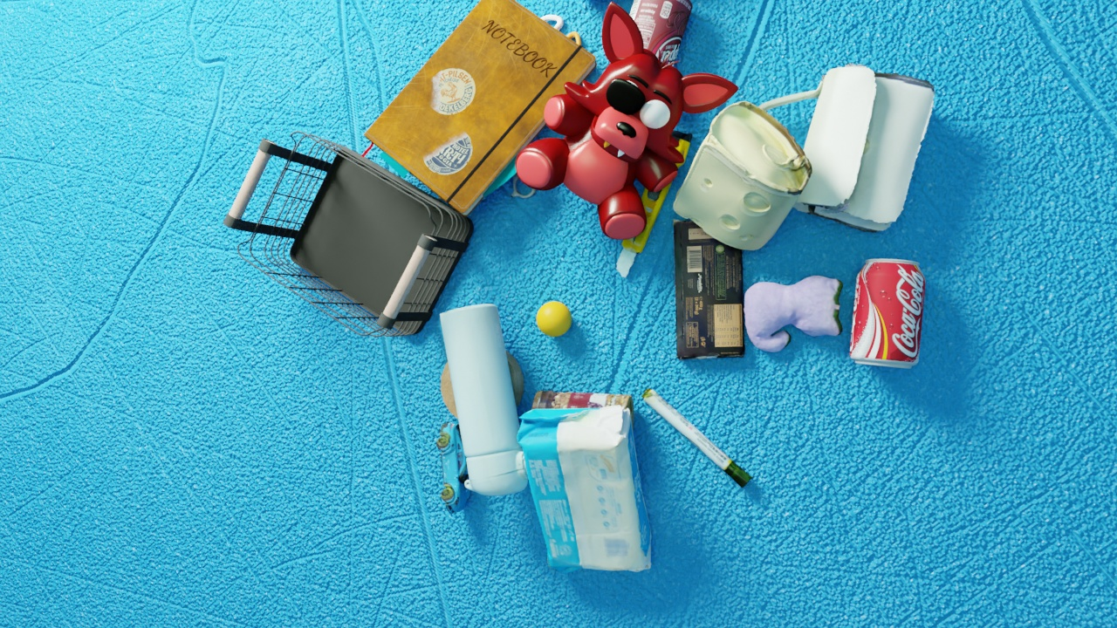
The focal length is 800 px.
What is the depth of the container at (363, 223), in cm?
92.3
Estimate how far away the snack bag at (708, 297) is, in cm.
87.1
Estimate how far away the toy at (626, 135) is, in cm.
82.9
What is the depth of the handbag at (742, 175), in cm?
80.8
